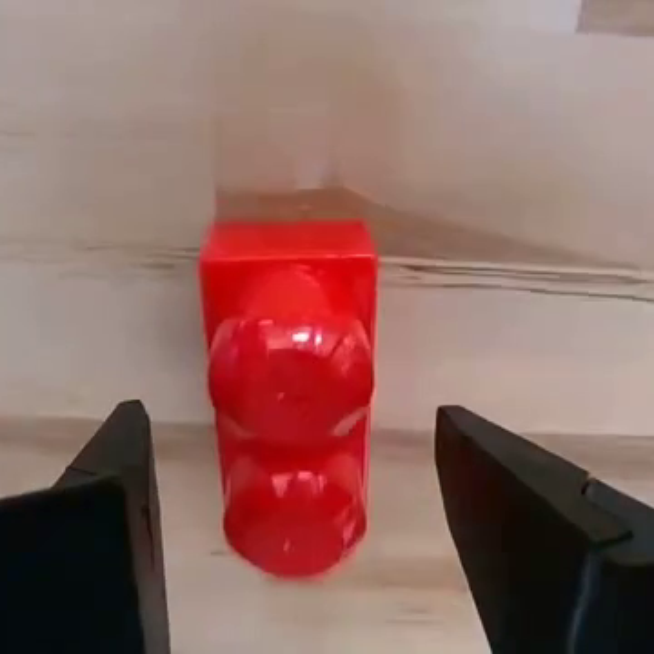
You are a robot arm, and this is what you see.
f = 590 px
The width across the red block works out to 27 millimetres.
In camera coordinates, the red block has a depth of 96 millimetres.
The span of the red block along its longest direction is 67 millimetres.
